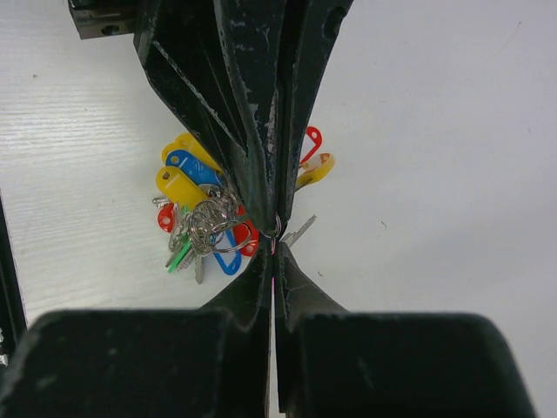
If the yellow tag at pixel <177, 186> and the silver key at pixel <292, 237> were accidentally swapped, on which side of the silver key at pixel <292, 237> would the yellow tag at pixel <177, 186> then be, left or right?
Right
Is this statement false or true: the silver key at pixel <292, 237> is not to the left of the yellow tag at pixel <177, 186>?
True
